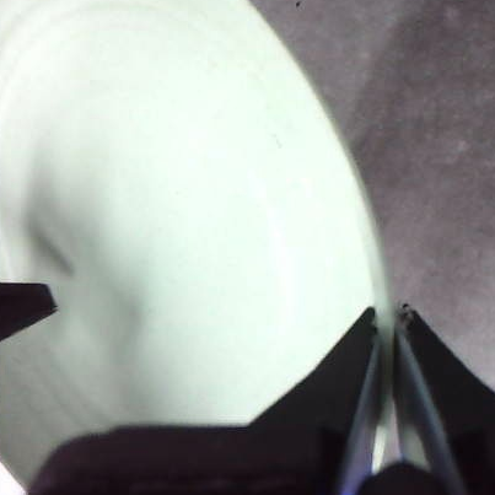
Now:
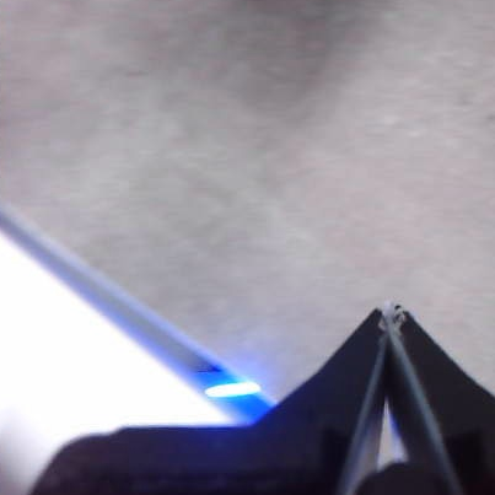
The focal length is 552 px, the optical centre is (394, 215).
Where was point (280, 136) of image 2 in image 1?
hidden
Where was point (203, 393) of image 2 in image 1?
hidden
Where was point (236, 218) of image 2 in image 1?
hidden
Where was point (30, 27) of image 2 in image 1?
hidden
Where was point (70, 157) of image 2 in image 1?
hidden
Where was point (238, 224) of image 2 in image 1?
hidden
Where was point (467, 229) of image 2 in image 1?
out of view
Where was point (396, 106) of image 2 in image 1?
[467, 129]
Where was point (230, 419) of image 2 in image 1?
hidden
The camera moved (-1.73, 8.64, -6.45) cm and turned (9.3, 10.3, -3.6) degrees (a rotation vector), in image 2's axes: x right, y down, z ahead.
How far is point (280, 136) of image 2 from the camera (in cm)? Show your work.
In image 1: hidden, so can't triangulate
Depth ~ 42.9 cm
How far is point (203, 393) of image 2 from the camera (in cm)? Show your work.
In image 1: hidden, so can't triangulate
Depth ~ 40.5 cm
